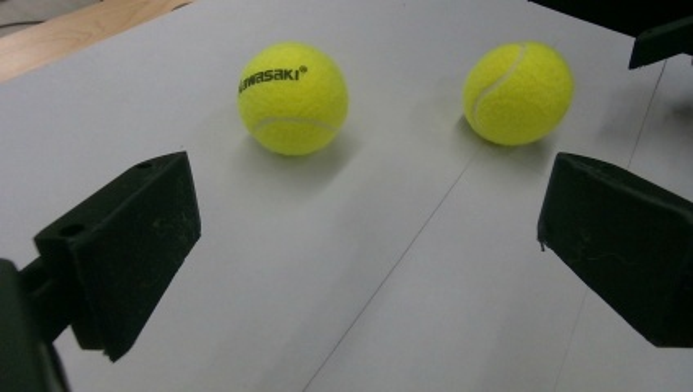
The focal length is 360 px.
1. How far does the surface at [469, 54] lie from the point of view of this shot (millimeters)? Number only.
326
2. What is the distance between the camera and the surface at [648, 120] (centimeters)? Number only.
29.0
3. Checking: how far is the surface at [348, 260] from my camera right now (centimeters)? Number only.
19.2
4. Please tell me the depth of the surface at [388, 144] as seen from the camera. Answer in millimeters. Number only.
247
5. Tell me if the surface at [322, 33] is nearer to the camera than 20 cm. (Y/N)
N
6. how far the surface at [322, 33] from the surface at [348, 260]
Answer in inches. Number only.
9.0
